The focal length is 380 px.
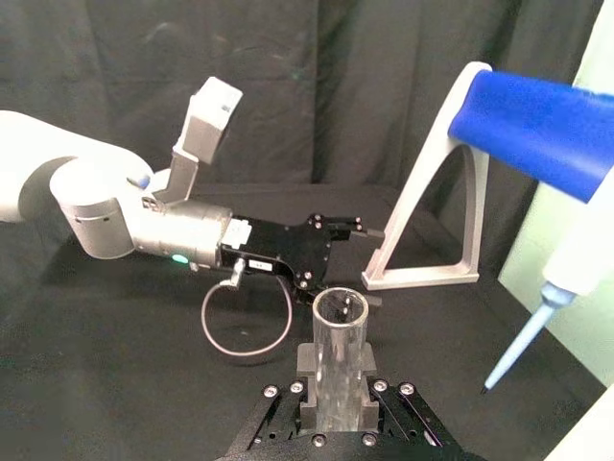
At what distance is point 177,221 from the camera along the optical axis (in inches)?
12.92

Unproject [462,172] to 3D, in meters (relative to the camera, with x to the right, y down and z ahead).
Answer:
(0.347, -0.131, 0.835)

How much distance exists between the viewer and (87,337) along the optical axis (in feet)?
1.251

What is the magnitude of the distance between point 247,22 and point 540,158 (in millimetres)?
532

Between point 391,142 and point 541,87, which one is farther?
point 391,142

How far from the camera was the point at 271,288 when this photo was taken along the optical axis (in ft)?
1.545

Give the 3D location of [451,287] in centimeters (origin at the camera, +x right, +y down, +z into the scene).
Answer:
(19.7, 7.6, 51.2)

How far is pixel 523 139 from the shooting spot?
31.1 cm

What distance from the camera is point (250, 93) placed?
691 mm

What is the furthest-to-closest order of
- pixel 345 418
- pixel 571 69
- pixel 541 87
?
pixel 571 69 → pixel 541 87 → pixel 345 418

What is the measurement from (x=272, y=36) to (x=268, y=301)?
1.513 ft

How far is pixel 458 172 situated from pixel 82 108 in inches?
29.99

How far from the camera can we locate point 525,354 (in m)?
0.413

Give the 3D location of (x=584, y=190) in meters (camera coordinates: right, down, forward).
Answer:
(0.190, -0.028, 0.256)

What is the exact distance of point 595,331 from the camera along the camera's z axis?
70.6cm

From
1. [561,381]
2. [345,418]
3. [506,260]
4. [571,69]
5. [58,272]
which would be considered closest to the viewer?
[345,418]

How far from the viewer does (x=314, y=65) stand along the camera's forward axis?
0.679m

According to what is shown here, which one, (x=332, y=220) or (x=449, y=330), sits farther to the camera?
(x=449, y=330)

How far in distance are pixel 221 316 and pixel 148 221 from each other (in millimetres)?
148

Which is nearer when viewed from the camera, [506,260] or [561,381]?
[561,381]

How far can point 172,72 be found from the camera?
662mm

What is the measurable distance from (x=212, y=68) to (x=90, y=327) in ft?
1.568

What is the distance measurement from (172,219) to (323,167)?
508 mm
